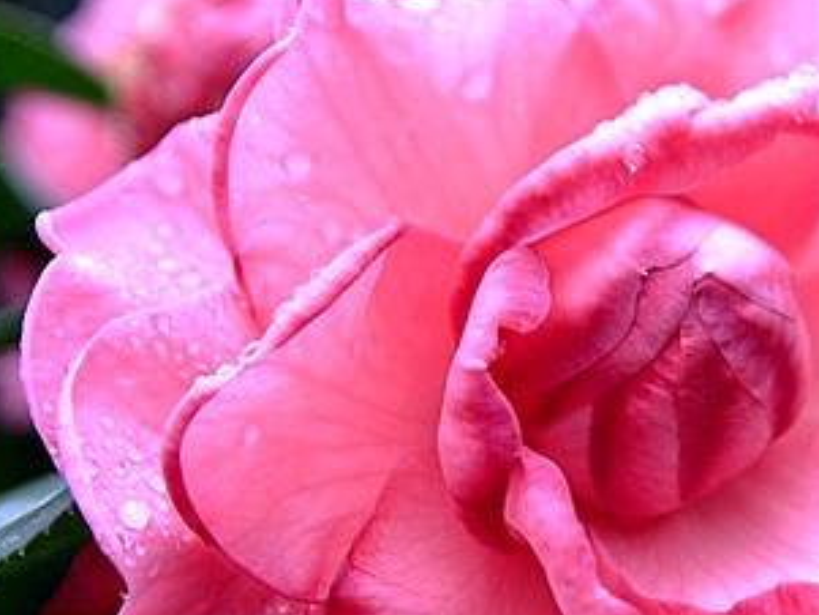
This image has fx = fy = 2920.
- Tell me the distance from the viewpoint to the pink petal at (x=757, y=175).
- ~0.26 meters.
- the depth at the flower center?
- ~0.25 meters.
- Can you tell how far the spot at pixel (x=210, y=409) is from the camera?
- ~0.23 meters.
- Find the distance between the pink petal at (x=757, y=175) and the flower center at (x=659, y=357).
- ~0.02 meters.
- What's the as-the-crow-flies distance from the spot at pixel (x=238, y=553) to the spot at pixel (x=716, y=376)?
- ~0.04 meters.
